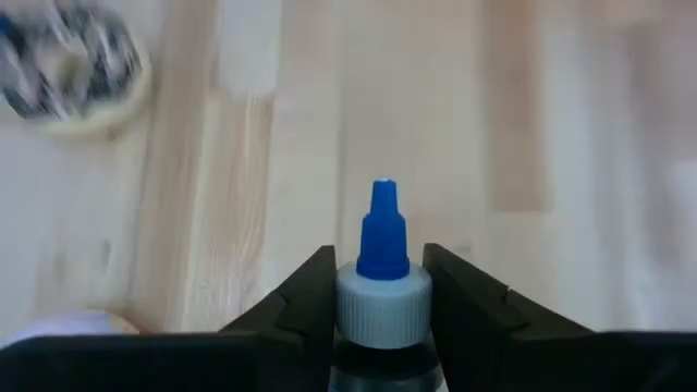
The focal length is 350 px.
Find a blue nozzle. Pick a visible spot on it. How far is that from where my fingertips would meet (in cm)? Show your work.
Where the fingertips would meet: pixel (383, 261), depth ≈ 11.0 cm
Blue nozzle: pixel (383, 260), depth ≈ 9.2 cm
Ahead = object depth - fingertip depth = 9.2 - 11.0 = -1.8 cm
Right of the fingertips ≈ -0.1 cm
Down from the fingertips ≈ -0.3 cm
Straight-line distance = √(ahead² + right² + down²) = √((-1.8)² + (-0.1)² + (-0.3)²) = 1.8 cm
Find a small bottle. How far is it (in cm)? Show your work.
Position in the image: (383, 283)
Edges: (384, 180), (384, 348)
Apparent size = 348 - 180 = 168 px
Real size ≈ 4.3 cm
Depth = focal length × real size / apparent size = 350 × 4.3 / 168 = 9.0 cm
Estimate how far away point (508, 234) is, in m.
0.214
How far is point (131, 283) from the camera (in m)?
0.203
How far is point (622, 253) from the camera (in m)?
0.214
